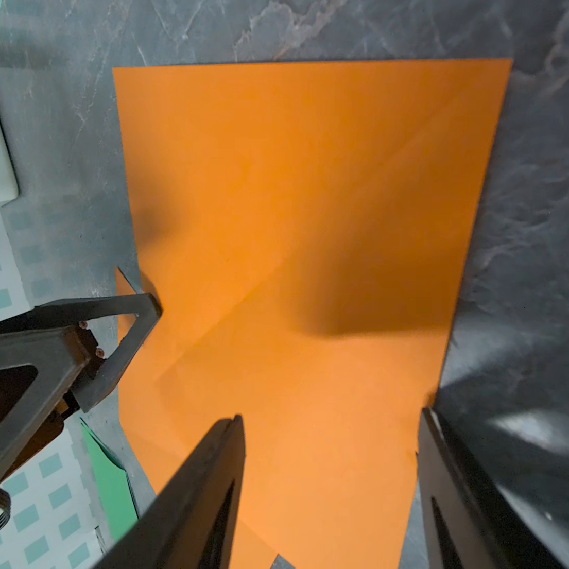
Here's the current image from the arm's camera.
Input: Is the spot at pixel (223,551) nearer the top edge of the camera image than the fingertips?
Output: no
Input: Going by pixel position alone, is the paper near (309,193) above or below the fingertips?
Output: above
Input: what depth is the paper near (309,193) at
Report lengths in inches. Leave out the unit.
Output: 4.2
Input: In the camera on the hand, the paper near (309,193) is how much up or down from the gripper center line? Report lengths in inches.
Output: up: 2.1
